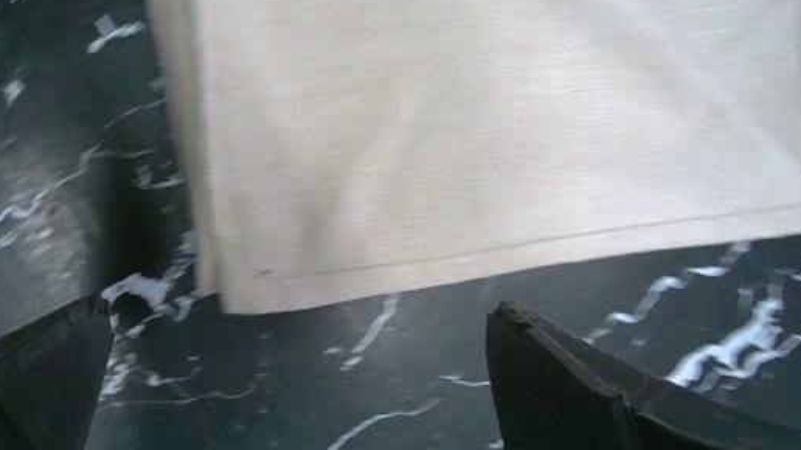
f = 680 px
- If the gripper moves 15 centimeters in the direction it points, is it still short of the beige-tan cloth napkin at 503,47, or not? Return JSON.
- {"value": false}
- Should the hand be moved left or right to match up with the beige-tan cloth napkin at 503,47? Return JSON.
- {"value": "right"}
